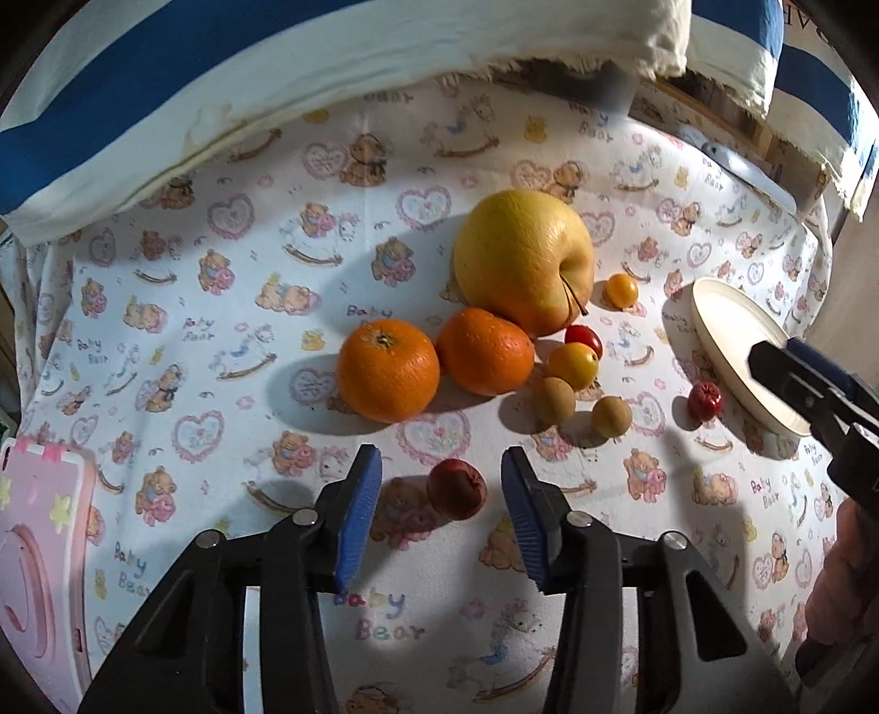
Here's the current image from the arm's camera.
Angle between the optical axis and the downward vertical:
41 deg
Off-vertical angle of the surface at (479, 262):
14 deg
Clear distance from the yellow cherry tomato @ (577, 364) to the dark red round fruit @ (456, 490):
3 inches
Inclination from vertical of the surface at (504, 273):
20 deg
